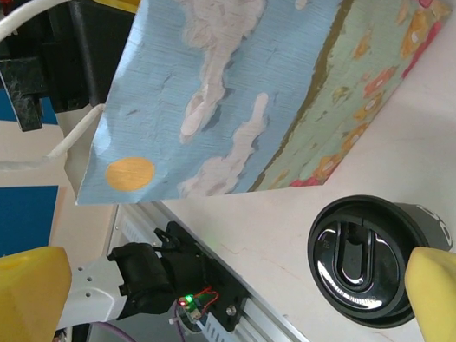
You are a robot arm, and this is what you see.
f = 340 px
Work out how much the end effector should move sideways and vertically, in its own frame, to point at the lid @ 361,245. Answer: 3.2 in to the right, 3.5 in down
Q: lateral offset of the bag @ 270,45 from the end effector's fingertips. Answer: 0.8 in to the right
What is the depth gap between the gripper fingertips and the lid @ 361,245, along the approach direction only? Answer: 4.0 in
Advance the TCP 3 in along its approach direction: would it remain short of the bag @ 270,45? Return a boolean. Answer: true
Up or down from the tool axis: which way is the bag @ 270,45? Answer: up
